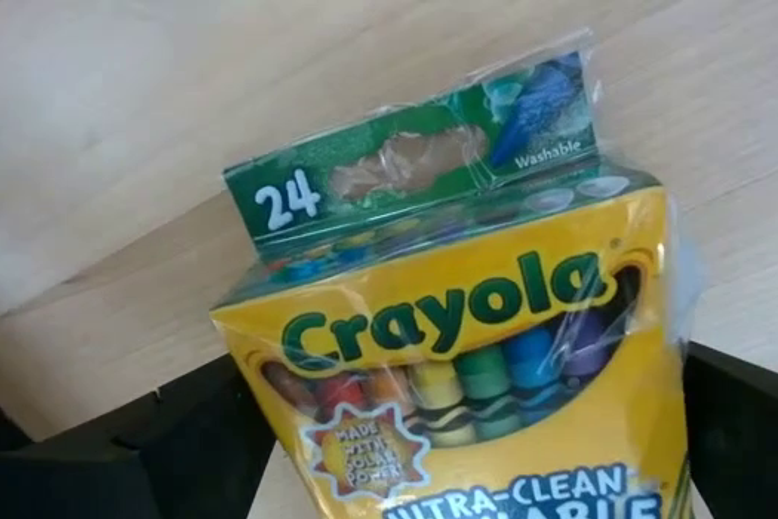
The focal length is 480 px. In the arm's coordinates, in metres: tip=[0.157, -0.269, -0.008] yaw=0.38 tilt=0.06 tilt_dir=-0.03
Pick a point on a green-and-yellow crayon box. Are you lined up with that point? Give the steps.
Green-and-yellow crayon box: at (455, 372)
Spot straight below the gripper: (458, 355)
Offset right in the picture ≈ -0.005 m
Offset up in the picture ≈ 0.014 m (as if seen from straight overhead; perspective puts the point's pixel below the landing spot)
Picture right, in the arm's axes = (cos(yaw), sin(yaw)) = (cos(0.38), sin(0.38)) = (0.929, 0.371)
Picture up, in the arm's axes = (-sin(yaw), cos(yaw)) = (-0.371, 0.929)
Move = offset right × picture right + offset up × picture up = -0.005 × (0.929, 0.371) + 0.014 × (-0.371, 0.929) = (-0.010, 0.011) m
Target = tip + move = (0.157, -0.269) + (-0.010, 0.011) = (0.147, -0.258) m
Distance to move = √((-0.010)² + 0.011²) = 0.015 m
Lined up (within 0.02 m)? 0.015 < 0.02, so yes
